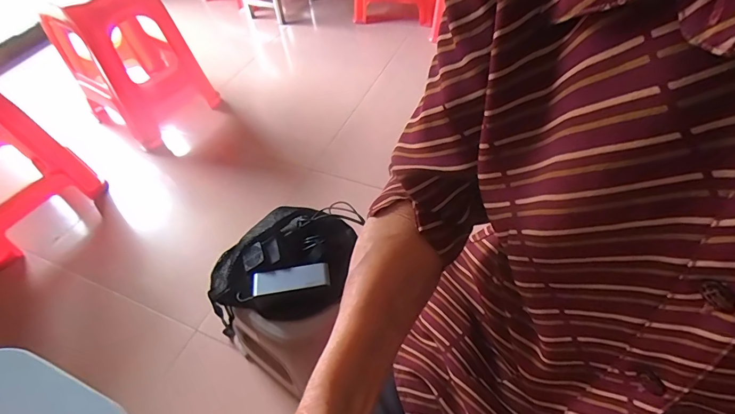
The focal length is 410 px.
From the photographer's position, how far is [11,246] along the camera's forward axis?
51.69 inches

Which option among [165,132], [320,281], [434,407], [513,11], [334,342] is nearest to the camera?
[513,11]

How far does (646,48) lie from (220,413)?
1.247 meters

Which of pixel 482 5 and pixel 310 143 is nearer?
pixel 482 5

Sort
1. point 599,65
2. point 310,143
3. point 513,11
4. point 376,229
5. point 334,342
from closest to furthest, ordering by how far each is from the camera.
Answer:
point 599,65
point 513,11
point 334,342
point 376,229
point 310,143

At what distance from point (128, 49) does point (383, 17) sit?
1143mm

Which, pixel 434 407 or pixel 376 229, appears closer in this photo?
pixel 376 229

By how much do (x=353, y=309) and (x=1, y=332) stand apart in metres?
1.614

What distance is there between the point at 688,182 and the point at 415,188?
0.171 meters

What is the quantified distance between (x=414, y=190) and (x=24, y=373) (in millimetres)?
292

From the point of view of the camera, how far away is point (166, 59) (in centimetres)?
174.5

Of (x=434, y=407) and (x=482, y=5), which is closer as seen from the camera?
(x=482, y=5)

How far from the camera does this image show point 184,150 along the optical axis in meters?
1.638

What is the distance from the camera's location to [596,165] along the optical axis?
7.38 inches

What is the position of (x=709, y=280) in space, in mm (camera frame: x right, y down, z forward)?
(148, 32, 176)

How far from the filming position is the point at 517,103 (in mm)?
223

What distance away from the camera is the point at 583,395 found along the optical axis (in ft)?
0.863

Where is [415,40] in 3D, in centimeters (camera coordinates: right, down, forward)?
(21.9, -75.4, 185.5)

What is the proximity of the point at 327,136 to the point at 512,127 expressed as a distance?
78.74 inches

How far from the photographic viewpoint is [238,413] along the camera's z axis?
1.140 m

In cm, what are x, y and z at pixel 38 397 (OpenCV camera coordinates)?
(-21.0, 12.1, 26.0)

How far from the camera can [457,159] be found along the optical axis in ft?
0.928

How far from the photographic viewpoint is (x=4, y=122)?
130.2cm
